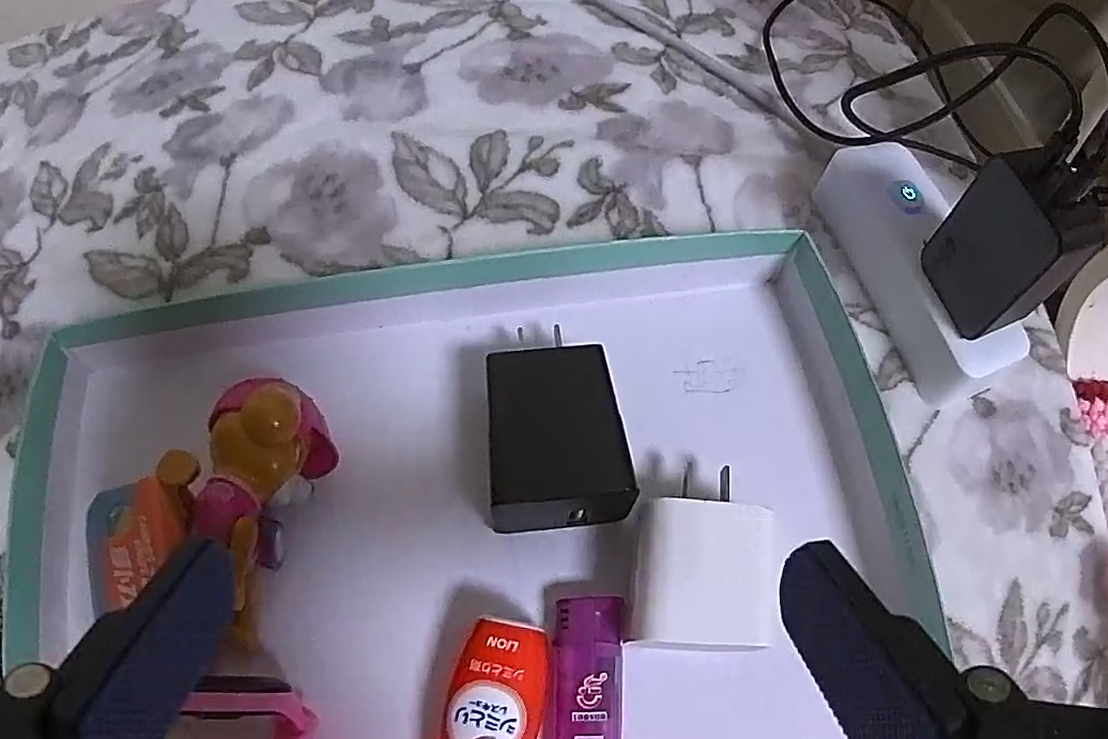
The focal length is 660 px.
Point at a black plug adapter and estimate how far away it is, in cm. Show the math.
Position in the image: (557, 437)
Opposite edges: (547, 348), (566, 525)
Apparent span = √((566 - 547)² + (525 - 348)²) = 178 px
Physical span ≈ 5.4 cm
Depth = focal length · physical span / apparent span = 660 · 5.4 / 178 = 20.0 cm
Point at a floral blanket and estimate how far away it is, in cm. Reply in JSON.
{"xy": [296, 124], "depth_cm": 29.1}
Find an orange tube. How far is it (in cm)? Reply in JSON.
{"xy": [492, 712], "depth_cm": 15.4}
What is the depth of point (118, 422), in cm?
21.8
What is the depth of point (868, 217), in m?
0.233
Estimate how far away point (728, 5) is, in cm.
34.3
